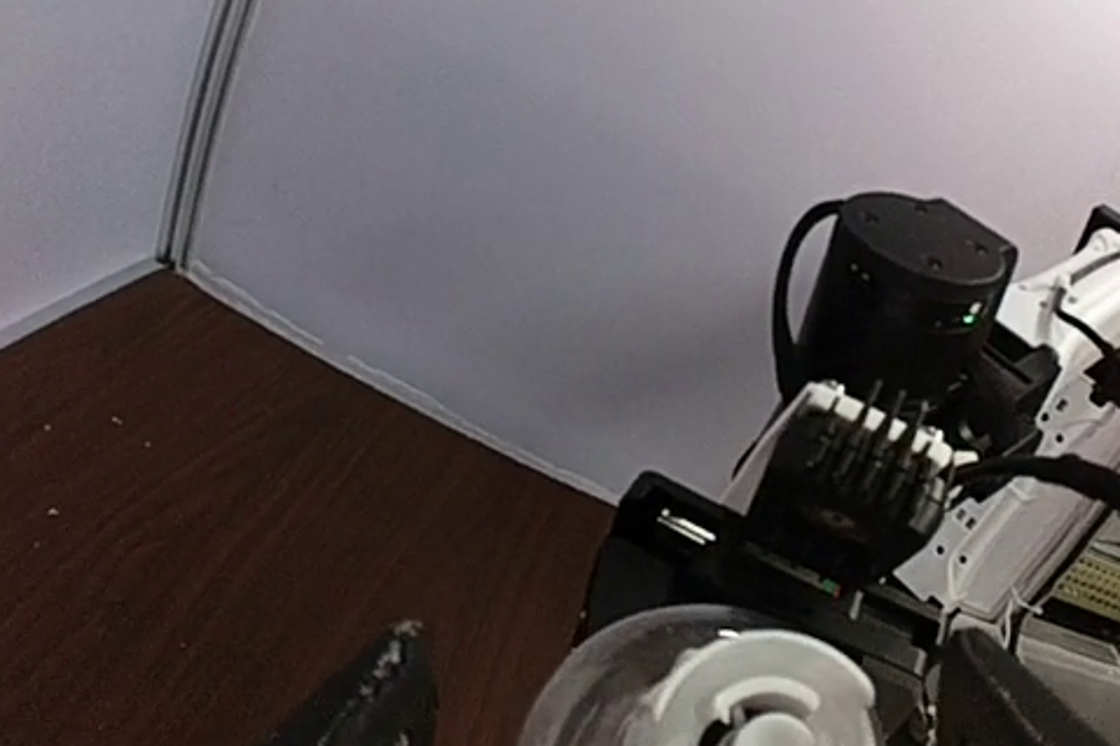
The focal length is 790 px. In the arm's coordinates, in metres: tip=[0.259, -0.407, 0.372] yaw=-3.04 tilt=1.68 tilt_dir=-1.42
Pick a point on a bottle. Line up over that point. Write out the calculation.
Bottle: pixel (690, 705)
Going straight down, the gripper lands at: (686, 675)
Error right in the picture ≈ 0.000 m
Error up in the picture ≈ -0.006 m
Picture right, in the arm's axes = (cos(yaw), sin(yaw)) = (cos(-3.04), sin(-3.04)) = (-0.995, -0.101)
Picture up, in the arm's axes = (-sin(yaw), cos(yaw)) = (0.101, -0.995)
Move = error right · picture right + error up · picture up = 0.000 · (-0.995, -0.101) + (-0.006) · (0.101, -0.995) = (-0.001, 0.006) m
Target = tip + move = (0.259, -0.407) + (-0.001, 0.006) = (0.258, -0.401) m
Distance to move = √((-0.001)² + 0.006²) = 0.006 m
Lined up already (within 0.02 m)? 0.006 < 0.02, so yes
